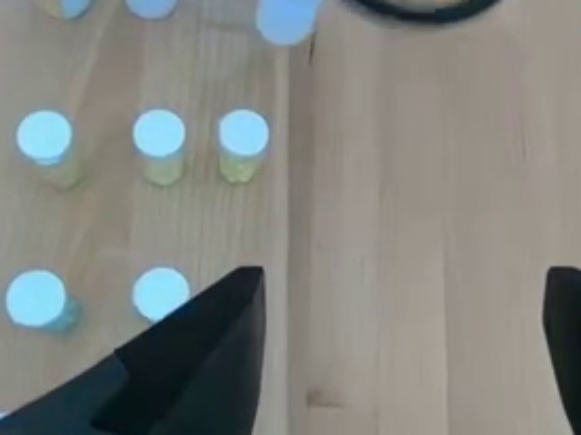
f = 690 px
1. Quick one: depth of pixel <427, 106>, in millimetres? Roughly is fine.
approximately 507 mm
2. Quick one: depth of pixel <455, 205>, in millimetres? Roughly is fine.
approximately 490 mm
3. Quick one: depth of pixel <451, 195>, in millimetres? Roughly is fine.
approximately 491 mm
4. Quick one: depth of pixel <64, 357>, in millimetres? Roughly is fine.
approximately 385 mm
